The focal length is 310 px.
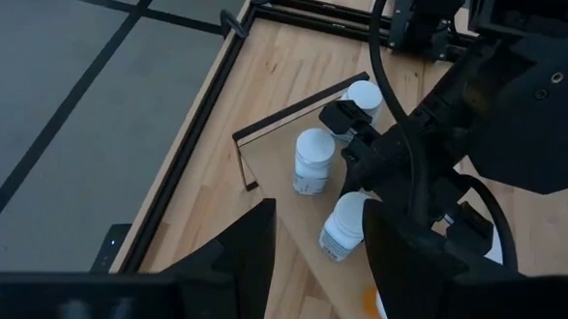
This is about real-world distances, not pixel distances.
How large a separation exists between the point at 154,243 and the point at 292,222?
25.7 centimetres

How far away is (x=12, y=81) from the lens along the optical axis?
5.420 feet

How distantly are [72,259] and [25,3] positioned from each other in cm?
161.5

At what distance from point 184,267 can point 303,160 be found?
251 millimetres

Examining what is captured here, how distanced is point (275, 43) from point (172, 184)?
1.209 ft

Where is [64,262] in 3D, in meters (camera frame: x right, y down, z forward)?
(-0.874, 0.411, 1.268)

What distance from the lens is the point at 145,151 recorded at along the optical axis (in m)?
1.487

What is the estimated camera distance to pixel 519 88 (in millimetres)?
147

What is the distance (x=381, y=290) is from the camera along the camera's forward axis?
0.089 m

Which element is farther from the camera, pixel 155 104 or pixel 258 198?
pixel 155 104

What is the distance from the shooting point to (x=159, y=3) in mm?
1927

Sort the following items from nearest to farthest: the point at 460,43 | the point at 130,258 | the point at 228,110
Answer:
the point at 130,258
the point at 228,110
the point at 460,43

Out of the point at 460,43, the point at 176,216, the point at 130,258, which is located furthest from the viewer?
the point at 460,43

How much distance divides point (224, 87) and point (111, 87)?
1298 mm

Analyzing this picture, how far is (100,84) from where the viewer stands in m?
1.653

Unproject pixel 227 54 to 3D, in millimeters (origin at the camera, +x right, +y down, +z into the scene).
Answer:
(-115, -216, 651)

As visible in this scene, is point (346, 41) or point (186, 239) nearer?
point (186, 239)

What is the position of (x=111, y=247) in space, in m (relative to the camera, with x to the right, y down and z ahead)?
(-0.449, 0.231, 0.829)

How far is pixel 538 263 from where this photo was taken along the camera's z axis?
0.484 meters

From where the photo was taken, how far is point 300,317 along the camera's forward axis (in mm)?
449

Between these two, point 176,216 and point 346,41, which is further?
point 346,41

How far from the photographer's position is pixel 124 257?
46.9cm

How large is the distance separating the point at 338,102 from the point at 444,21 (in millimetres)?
511
